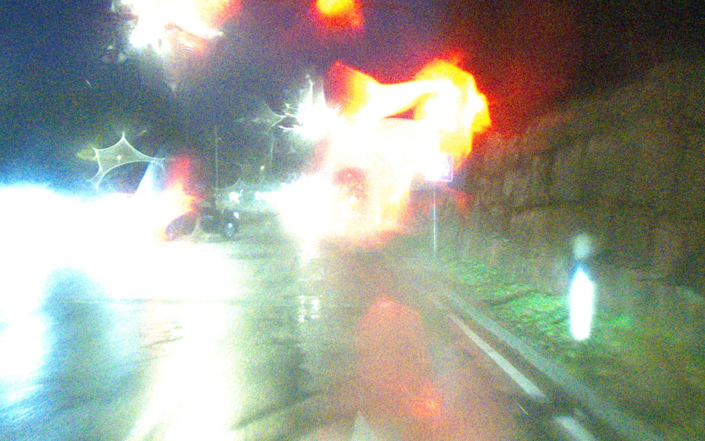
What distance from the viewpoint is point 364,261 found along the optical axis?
1647 centimetres

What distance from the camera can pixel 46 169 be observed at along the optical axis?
24.6m

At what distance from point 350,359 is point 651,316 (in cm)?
288

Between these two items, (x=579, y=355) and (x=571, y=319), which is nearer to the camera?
(x=579, y=355)

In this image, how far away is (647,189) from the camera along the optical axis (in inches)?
282

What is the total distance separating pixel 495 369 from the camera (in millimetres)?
7233

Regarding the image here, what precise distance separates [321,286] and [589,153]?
522 centimetres

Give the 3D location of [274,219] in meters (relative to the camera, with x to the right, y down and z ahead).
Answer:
(-8.34, -0.11, 76.96)

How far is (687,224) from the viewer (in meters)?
6.45

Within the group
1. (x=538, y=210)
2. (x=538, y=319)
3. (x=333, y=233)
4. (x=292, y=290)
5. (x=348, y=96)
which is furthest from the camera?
(x=333, y=233)

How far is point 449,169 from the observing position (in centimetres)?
1634

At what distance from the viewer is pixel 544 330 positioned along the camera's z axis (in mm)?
7512

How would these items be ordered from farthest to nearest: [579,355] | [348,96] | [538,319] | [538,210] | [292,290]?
[348,96] > [292,290] > [538,210] > [538,319] > [579,355]

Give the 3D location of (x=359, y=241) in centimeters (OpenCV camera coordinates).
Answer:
(16, 46, 1640)

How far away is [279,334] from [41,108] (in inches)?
770

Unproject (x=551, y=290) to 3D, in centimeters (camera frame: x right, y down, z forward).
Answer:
(249, 83, 912)

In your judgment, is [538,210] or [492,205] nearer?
[538,210]

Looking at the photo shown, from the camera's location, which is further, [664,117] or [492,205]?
[492,205]

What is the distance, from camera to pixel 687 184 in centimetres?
648

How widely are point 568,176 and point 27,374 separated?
265 inches

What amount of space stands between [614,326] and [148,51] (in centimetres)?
2160

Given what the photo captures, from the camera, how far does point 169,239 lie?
2261 centimetres

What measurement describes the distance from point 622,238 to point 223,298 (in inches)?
221
